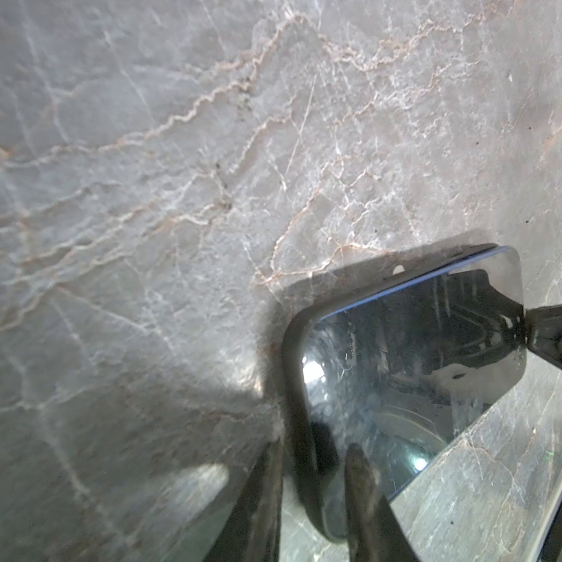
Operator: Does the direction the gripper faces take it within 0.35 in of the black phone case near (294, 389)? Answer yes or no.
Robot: no
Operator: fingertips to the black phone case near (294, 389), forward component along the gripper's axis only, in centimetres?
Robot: 0.8
